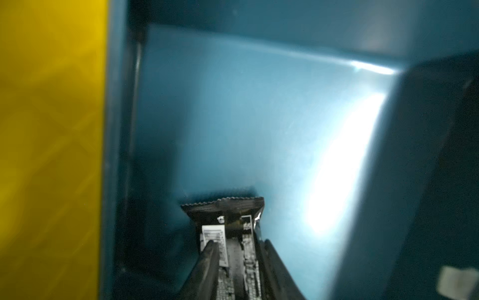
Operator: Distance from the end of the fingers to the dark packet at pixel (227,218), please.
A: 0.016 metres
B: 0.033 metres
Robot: A: 0.016 metres
